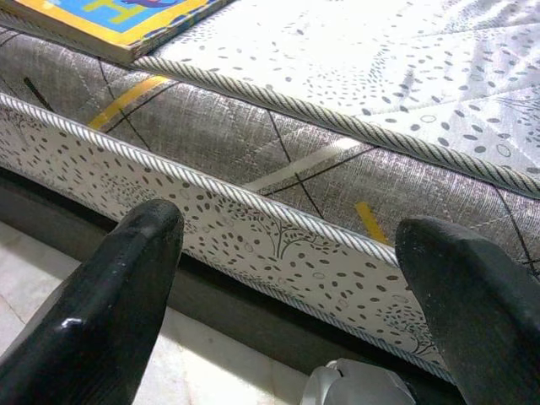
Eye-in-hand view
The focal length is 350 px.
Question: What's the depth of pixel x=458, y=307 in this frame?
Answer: In this image, the depth of pixel x=458, y=307 is roughly 7.1 cm.

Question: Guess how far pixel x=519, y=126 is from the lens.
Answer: Relative to the camera, pixel x=519, y=126 sits at a depth of 23.6 cm.

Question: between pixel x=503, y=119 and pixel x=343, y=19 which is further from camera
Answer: Of pixel x=503, y=119 and pixel x=343, y=19, the more distant from the viewpoint is pixel x=343, y=19.

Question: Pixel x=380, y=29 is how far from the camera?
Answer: The range from the camera to pixel x=380, y=29 is 32.6 cm.

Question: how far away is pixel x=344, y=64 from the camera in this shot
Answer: In camera coordinates, pixel x=344, y=64 has a depth of 27.8 cm.

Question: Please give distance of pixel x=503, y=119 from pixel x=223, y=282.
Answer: Measured in 3D, the distance from pixel x=503, y=119 to pixel x=223, y=282 is 30.8 cm.

